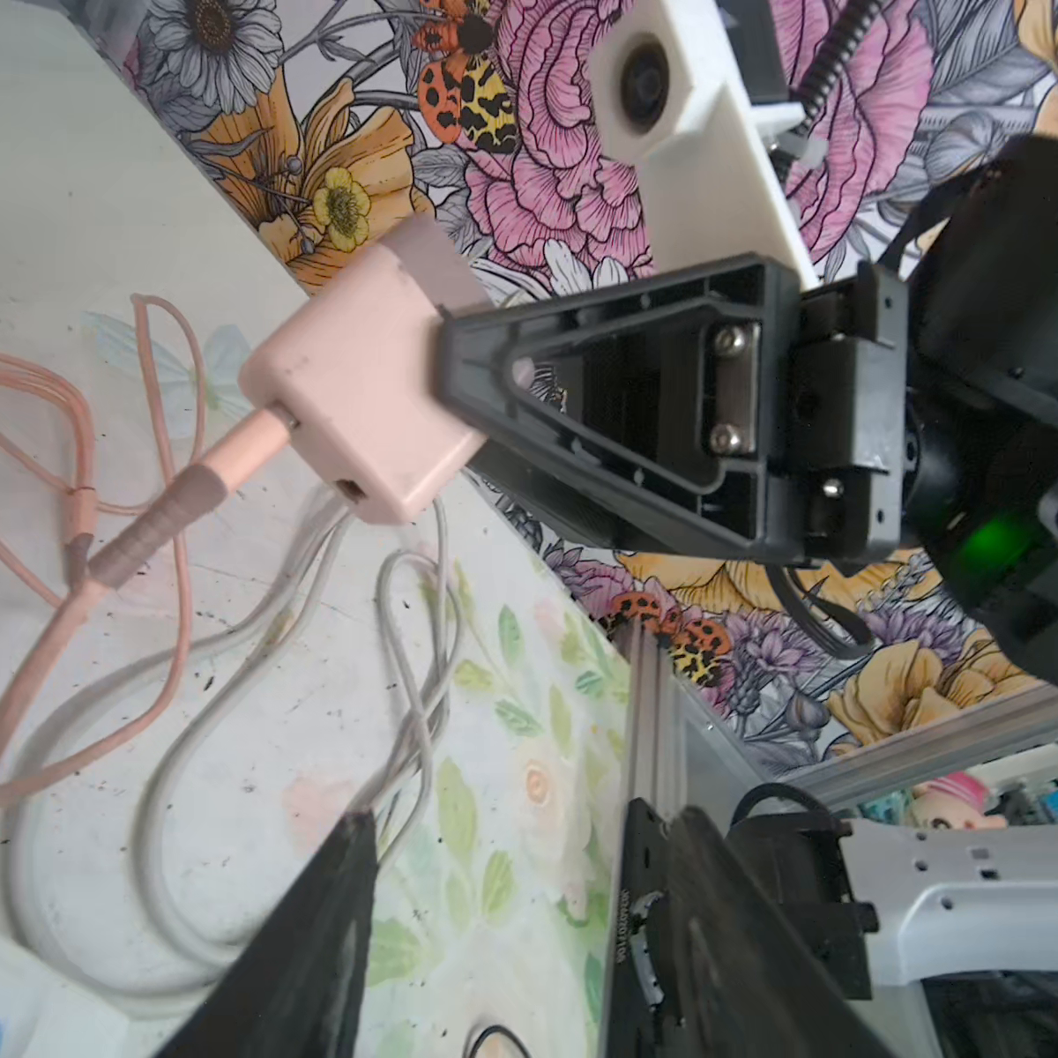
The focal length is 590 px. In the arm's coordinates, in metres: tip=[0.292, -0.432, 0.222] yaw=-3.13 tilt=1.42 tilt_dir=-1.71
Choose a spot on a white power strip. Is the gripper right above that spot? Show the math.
White power strip: at (3, 986)
Going straight down, the gripper lands: below the image
Offset right in the image ~ -0.030 m
Offset up in the image ~ 0.011 m
Image right, in the arm's axes = (cos(yaw), sin(yaw)) = (cos(-3.13), sin(-3.13)) = (-1.000, -0.012)
Image up, in the arm's axes = (-sin(yaw), cos(yaw)) = (0.012, -1.000)
Move = offset right * image right + offset up * image up = -0.030 * (-1.000, -0.012) + 0.011 * (0.012, -1.000) = (0.030, -0.011) m
Goal = tip + move = (0.292, -0.432) + (0.030, -0.011) = (0.322, -0.443) m
Distance to move = sqrt(0.030**2 + (-0.011)**2) = 0.032 m
Lined up (within 0.02 m)? 0.032 >= 0.02, so no
